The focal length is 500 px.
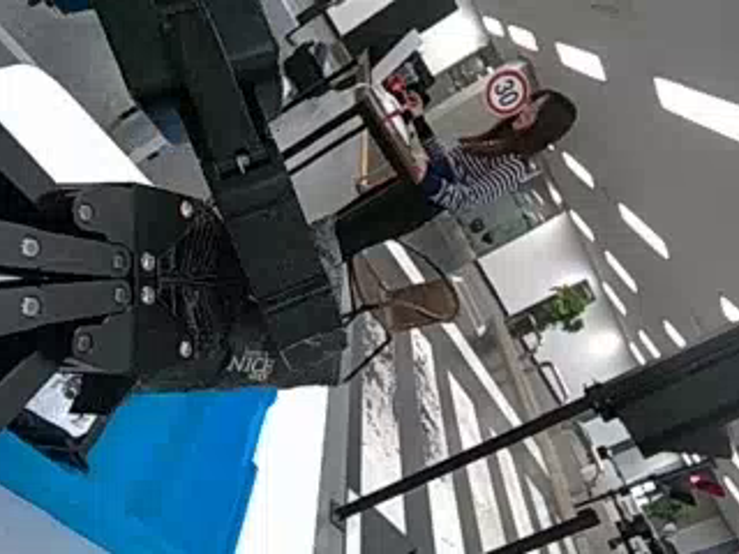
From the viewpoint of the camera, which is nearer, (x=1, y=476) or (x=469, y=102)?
(x=1, y=476)

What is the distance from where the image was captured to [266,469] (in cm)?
61.0

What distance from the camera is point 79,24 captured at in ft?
7.364

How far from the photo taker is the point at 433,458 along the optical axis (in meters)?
3.348

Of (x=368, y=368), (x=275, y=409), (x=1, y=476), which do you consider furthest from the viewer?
(x=368, y=368)

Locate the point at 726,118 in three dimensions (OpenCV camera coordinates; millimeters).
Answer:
(2326, -1033, 3084)

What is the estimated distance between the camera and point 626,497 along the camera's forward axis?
732.0cm

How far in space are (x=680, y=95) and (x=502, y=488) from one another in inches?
141.17

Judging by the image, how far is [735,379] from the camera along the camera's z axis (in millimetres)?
1593

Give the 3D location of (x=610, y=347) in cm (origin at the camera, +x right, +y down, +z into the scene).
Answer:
(322.5, 94.4, 647.2)

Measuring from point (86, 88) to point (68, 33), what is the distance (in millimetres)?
305

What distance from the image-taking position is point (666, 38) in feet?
11.024

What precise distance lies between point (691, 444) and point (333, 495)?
138.1 centimetres

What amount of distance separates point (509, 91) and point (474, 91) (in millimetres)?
2517

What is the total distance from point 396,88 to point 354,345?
5.243 feet

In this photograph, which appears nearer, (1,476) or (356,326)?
(1,476)

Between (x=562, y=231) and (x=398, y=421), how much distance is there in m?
4.836

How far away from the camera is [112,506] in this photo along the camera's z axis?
34.5 cm

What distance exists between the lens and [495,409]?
6037mm

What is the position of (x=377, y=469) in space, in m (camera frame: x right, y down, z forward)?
(0.045, 0.991, 2.574)

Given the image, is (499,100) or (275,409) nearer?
(275,409)

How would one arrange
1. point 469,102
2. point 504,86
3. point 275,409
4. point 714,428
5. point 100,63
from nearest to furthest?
point 275,409 → point 714,428 → point 100,63 → point 504,86 → point 469,102

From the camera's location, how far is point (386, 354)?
3.579m
